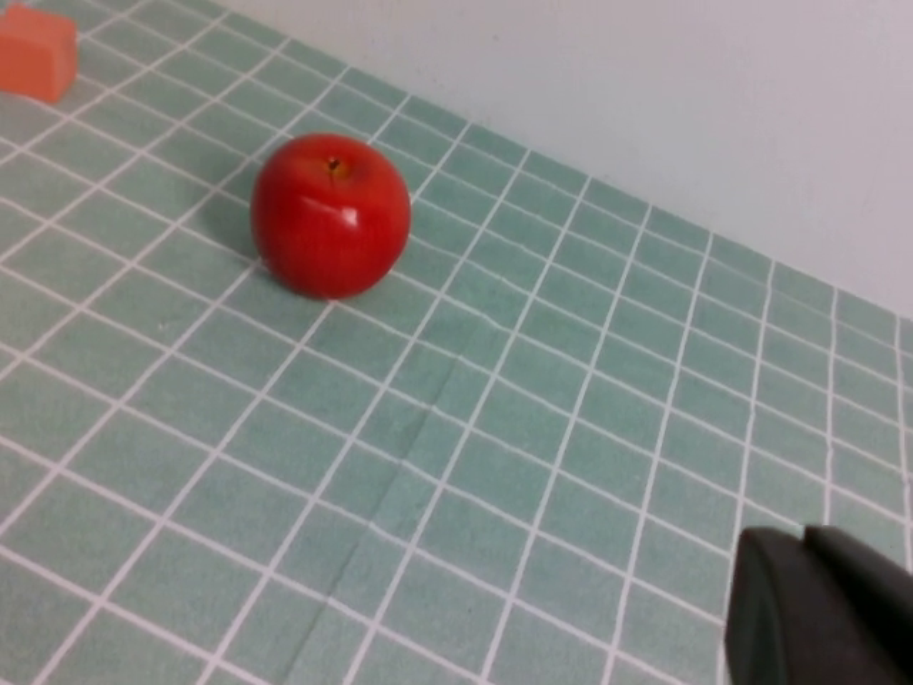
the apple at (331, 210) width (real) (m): 0.080
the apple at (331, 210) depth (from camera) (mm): 417
